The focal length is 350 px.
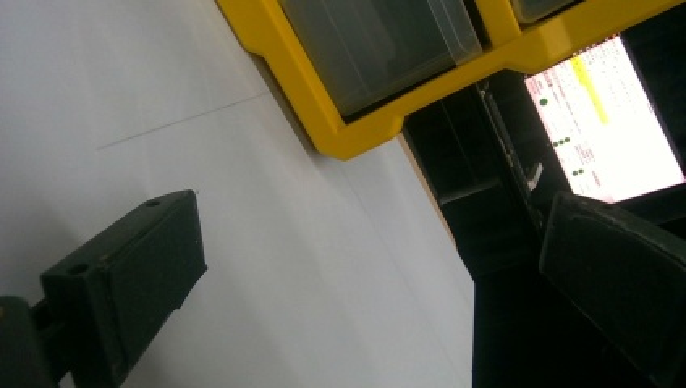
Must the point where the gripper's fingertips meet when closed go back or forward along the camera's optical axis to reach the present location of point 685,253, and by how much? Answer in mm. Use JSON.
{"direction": "back", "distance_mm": 48}

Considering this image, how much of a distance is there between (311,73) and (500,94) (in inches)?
59.65

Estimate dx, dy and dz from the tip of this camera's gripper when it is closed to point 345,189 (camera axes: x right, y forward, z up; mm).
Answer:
(-7, 114, 9)

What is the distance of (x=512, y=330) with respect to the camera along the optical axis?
1.122 meters

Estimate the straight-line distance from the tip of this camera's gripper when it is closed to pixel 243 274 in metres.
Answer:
0.057

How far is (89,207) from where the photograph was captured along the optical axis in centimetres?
9.7

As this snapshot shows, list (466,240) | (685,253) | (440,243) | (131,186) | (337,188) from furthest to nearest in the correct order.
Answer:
(466,240), (440,243), (337,188), (131,186), (685,253)

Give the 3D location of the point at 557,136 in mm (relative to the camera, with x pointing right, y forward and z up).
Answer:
(877, 1426, 234)

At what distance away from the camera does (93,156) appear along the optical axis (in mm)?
103

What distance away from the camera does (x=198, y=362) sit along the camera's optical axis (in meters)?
0.108

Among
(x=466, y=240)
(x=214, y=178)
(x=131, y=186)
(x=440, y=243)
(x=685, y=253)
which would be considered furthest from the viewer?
(x=466, y=240)

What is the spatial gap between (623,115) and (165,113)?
66.31 inches

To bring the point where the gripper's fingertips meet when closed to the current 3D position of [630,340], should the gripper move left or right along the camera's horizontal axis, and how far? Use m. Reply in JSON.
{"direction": "right", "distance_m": 0.050}

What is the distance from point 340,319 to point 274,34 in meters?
0.146

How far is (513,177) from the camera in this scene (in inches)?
45.59

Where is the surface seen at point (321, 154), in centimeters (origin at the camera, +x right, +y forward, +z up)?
(-1.3, 21.4, 2.4)

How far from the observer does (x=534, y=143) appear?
145.2 cm

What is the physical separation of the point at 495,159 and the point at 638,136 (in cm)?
63.6

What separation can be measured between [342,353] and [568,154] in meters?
1.566

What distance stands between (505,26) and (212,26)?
5.31 inches

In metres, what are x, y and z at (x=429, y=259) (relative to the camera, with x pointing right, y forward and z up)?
(0.078, 0.313, -0.058)

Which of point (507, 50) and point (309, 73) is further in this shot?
point (309, 73)

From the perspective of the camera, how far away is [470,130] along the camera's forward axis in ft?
5.239

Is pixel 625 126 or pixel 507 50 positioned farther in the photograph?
pixel 625 126

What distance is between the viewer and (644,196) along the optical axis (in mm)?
1348

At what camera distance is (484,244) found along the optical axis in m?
1.622

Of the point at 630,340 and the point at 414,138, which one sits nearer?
the point at 630,340
